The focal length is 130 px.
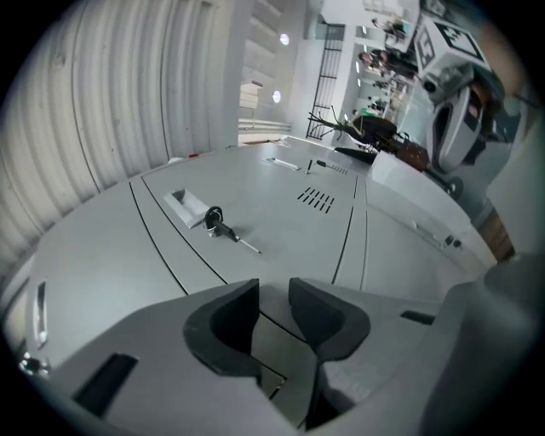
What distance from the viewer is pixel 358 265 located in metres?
0.136

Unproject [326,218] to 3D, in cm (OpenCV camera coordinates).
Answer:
(8.4, 0.3, 19.6)

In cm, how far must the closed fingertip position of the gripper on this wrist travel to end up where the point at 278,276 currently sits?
0.8

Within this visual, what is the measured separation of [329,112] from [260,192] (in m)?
6.883

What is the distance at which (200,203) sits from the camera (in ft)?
0.580

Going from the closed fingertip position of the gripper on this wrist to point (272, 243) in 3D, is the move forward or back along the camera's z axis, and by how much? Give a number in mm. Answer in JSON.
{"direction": "forward", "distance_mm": 35}

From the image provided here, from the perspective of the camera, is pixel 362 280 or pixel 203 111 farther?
pixel 203 111

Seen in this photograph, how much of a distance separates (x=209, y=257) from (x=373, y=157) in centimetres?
151.5

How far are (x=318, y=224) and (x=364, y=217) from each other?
11.5 centimetres

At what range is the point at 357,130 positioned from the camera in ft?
3.007

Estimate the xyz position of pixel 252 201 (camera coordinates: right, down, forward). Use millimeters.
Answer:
(-33, -24, 199)

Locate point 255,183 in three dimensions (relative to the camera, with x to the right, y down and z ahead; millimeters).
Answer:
(-34, -64, 246)

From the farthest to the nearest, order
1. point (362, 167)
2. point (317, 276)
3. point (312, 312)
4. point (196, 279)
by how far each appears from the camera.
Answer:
point (362, 167) → point (317, 276) → point (196, 279) → point (312, 312)

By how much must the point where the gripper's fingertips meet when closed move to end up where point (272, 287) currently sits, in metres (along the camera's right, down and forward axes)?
(-0.009, 0.010, -0.003)

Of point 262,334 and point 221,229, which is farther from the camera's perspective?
point 221,229

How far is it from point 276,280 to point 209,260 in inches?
2.69

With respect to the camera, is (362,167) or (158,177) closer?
(158,177)

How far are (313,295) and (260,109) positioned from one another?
5982mm

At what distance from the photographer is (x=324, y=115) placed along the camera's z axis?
15.852 feet

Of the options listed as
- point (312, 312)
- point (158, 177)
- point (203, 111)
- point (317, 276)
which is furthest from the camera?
point (203, 111)

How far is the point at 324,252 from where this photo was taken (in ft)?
0.475

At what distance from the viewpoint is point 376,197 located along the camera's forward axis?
1.014 feet

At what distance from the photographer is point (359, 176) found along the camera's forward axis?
1.412 ft

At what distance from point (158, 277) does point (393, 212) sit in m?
0.458

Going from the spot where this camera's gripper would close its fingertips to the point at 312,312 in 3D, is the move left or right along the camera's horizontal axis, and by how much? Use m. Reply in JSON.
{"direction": "right", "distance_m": 0.018}

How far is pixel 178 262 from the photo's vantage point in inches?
4.16

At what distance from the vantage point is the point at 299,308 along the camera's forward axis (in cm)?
8.8
